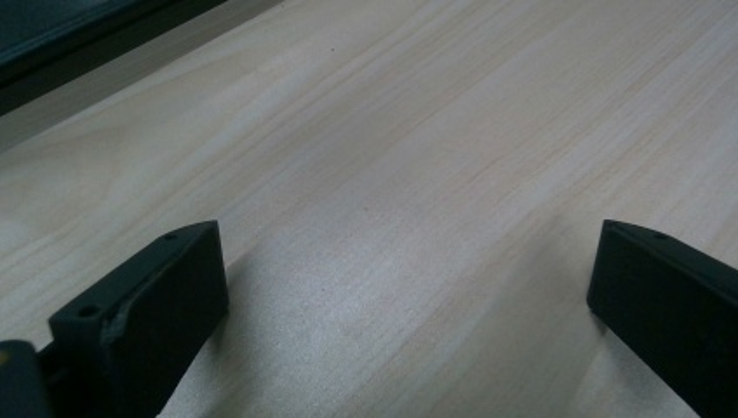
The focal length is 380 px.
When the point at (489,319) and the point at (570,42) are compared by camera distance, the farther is the point at (570,42).
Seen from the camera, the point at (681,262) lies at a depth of 2.9 inches.
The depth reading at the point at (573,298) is 3.6 inches.
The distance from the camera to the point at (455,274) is 4.4 inches.
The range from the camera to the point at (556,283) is 4.2 inches.
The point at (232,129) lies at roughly 5.4 inches from the camera.
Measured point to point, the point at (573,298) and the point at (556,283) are 0.5 inches apart.
